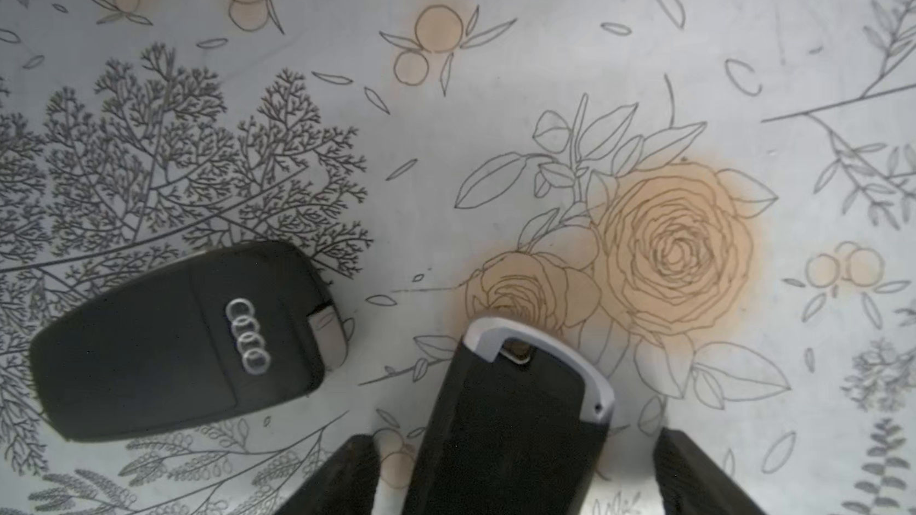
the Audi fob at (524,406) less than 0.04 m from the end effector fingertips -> Yep
